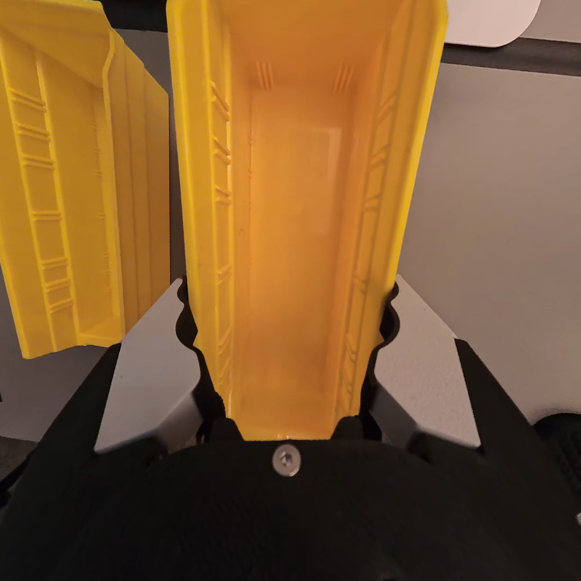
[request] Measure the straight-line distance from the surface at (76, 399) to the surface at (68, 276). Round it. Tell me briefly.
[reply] Somewhere around 27 centimetres.
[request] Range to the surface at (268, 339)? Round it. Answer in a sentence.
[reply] The camera is 23 centimetres from the surface at (268, 339).
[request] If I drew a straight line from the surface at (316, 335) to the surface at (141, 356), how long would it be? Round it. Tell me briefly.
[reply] Close to 17 centimetres.
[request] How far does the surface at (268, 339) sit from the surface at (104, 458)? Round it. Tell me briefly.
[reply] roughly 18 centimetres
